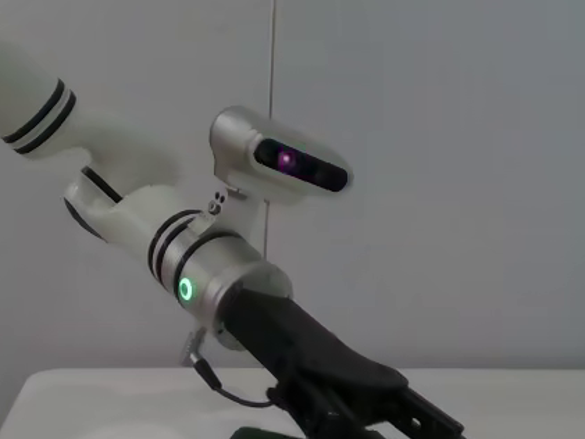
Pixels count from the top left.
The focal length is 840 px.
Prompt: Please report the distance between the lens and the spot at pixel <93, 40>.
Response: 75.7cm

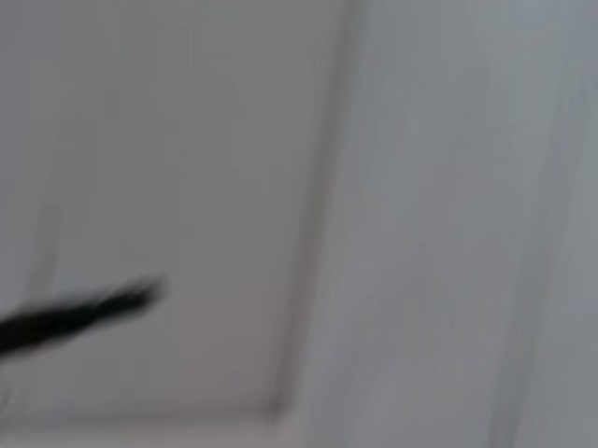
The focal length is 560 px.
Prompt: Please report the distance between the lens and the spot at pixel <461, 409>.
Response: 57.6cm

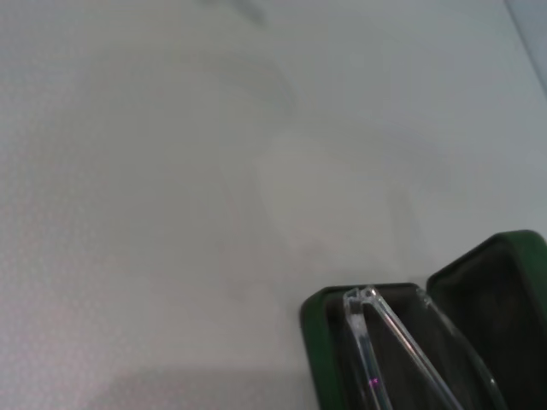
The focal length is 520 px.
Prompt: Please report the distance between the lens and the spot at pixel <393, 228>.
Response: 27.6cm

